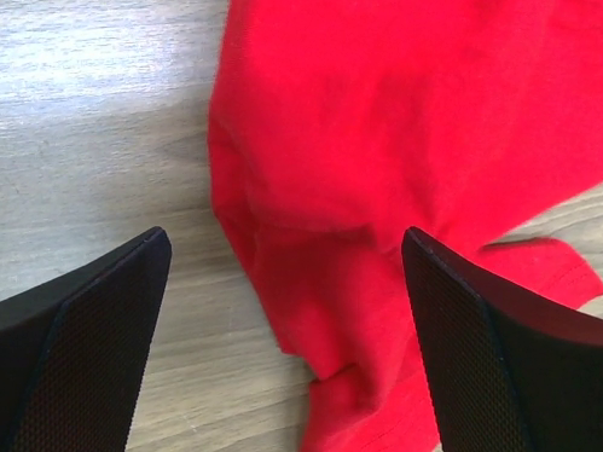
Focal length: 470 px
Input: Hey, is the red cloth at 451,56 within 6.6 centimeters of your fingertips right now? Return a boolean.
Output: False
